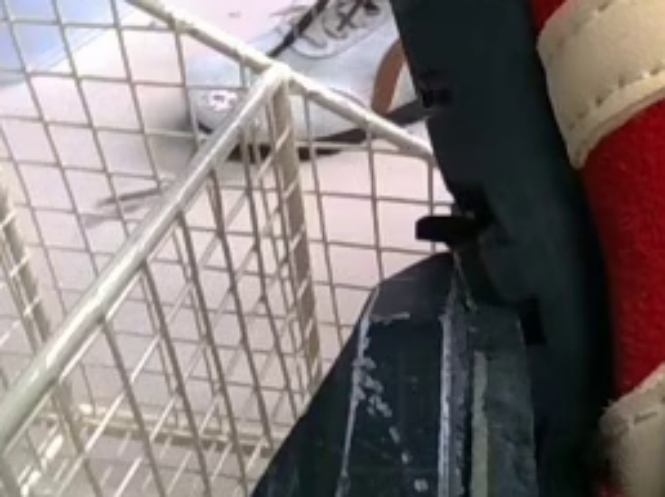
Query: How far does the camera sit from the surface at (336,477)? Measure in m.
Result: Maybe 0.064 m.
Query: For this image, determine the depth of the surface at (447,446). Measure in m.
Result: Around 0.064 m.
Query: How far is the surface at (555,14) from where the picture was taken? Measure in m.
Result: Roughly 0.072 m.
Query: I want to know how far the surface at (447,101) is from the camera. Measure in m.
Result: Looks like 0.076 m.
